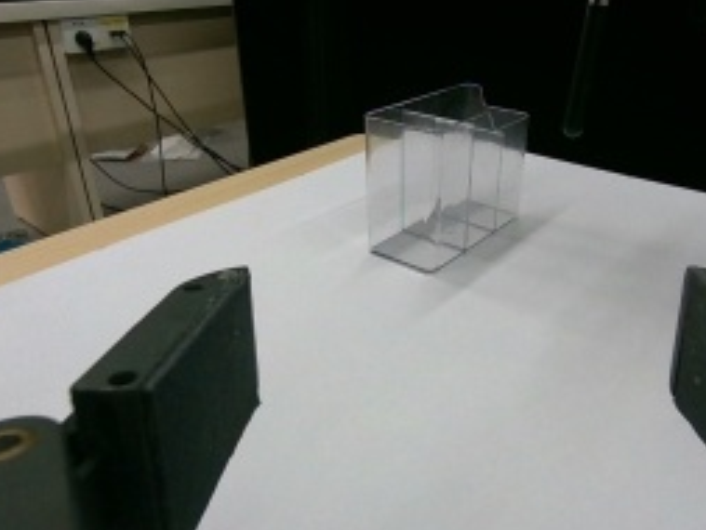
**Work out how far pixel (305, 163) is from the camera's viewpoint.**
Close to 0.668 m.

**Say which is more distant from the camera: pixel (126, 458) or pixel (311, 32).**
Pixel (311, 32).

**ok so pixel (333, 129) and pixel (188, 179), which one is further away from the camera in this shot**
It would be pixel (188, 179).

